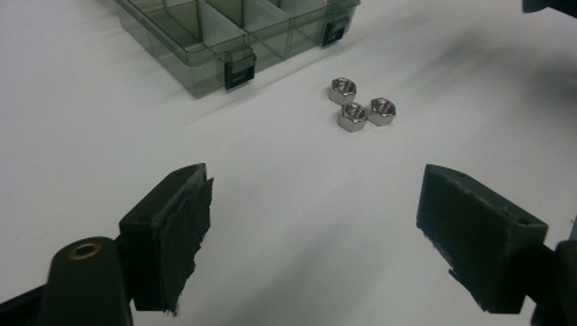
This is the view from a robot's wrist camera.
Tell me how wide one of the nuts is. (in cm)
2.3
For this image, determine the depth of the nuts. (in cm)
23.7
